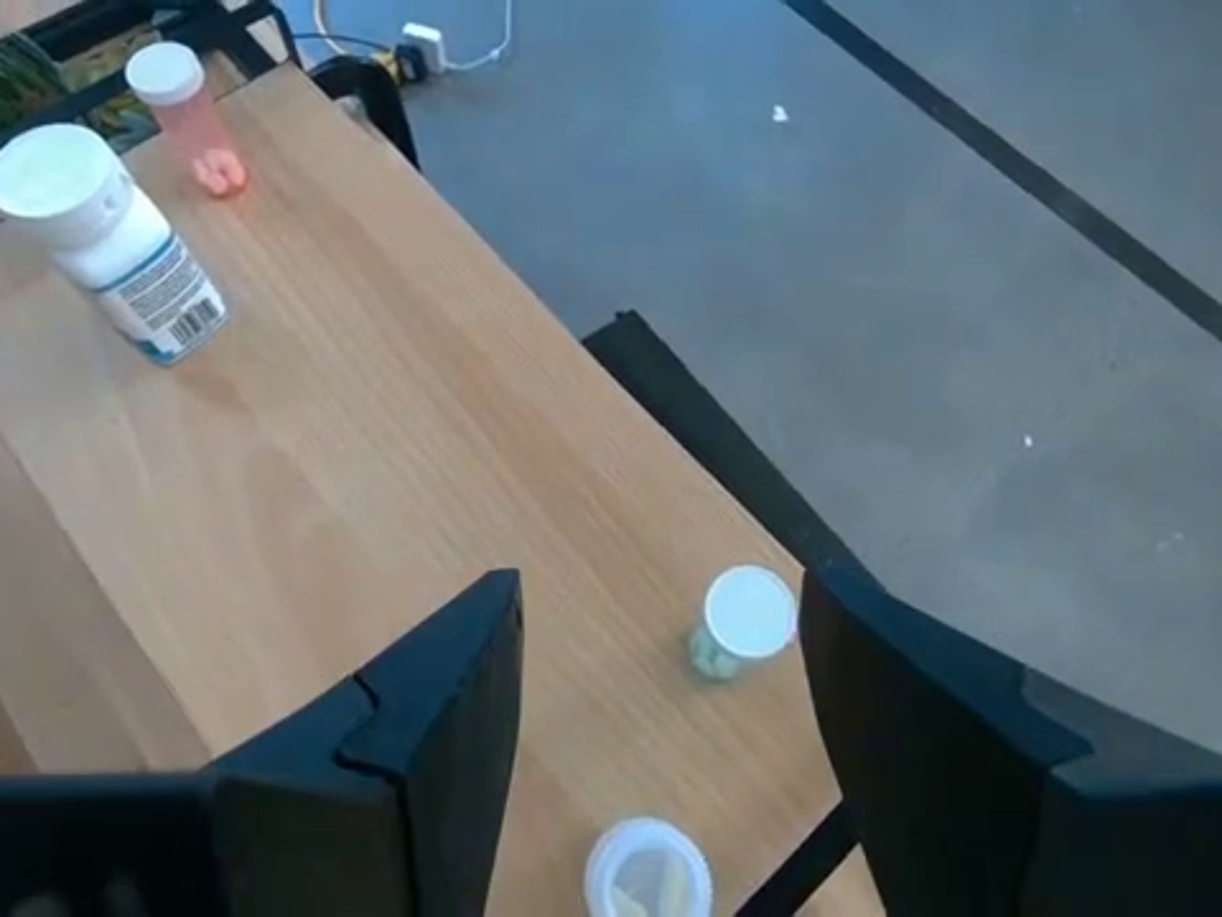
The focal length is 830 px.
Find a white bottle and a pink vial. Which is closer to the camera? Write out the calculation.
White bottle: pixel (62, 189), depth ≈ 26.0 cm
Pink vial: pixel (164, 67), depth ≈ 31.1 cm
Comparison: 26.0 < 31.1
Closer: white bottle
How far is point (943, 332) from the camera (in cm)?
153.2
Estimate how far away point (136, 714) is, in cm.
42.0
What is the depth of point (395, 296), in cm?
35.0
